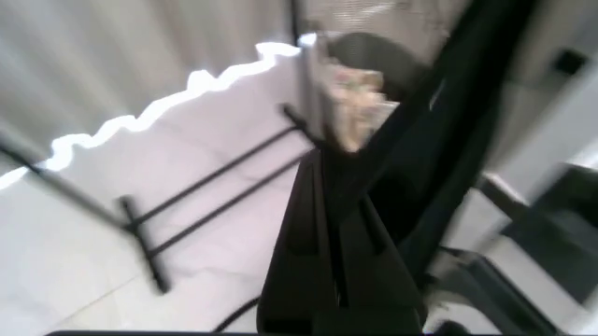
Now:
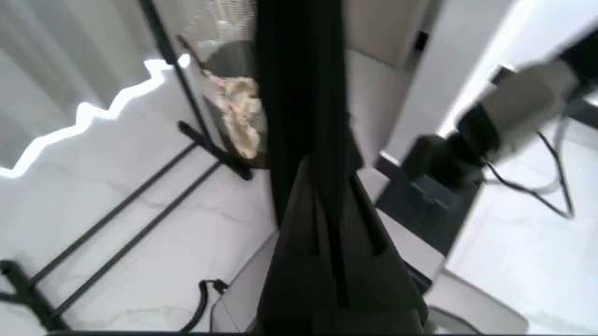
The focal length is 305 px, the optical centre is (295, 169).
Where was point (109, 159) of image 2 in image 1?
[215, 127]
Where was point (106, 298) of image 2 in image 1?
[193, 251]
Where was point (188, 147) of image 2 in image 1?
[286, 129]
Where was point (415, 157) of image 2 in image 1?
[559, 188]
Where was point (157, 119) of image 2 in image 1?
[262, 98]
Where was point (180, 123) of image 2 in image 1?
[285, 105]
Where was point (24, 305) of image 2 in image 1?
[135, 237]
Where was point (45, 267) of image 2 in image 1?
[150, 211]
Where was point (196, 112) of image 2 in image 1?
[303, 98]
